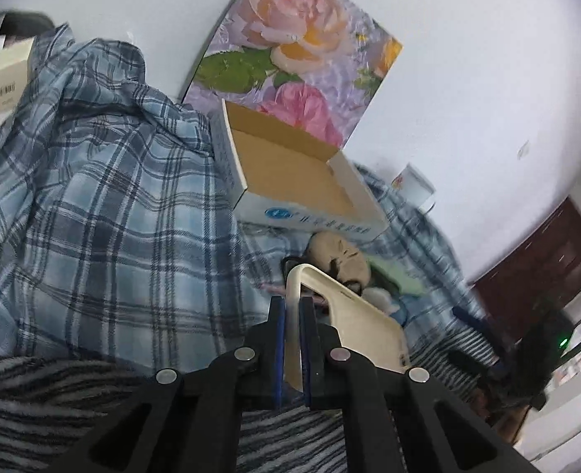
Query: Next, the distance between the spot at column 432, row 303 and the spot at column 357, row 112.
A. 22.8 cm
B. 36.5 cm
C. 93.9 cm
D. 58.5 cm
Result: B.
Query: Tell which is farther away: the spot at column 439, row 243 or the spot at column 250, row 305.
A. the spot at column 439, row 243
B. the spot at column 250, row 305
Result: A.
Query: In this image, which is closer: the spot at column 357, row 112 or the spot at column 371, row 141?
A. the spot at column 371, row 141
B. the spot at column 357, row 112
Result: B.
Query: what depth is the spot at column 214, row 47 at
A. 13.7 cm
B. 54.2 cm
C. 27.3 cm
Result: C.
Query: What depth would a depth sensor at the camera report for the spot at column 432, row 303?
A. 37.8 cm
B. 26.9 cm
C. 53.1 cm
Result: A.
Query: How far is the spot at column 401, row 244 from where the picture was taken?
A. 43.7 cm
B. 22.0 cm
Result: A.
